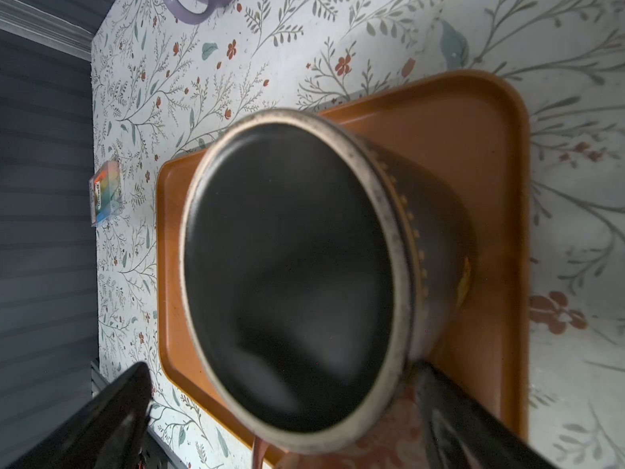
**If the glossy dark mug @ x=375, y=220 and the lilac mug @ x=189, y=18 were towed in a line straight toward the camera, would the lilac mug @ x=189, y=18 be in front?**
no

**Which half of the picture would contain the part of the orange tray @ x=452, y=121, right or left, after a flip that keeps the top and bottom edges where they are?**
left

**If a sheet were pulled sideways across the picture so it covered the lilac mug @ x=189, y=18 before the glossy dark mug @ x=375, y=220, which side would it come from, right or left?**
left

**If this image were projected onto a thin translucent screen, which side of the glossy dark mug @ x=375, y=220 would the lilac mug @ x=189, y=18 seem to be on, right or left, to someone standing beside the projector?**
left

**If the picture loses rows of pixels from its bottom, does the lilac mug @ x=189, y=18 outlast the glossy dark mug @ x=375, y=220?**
yes

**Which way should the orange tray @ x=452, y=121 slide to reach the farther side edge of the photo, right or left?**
left

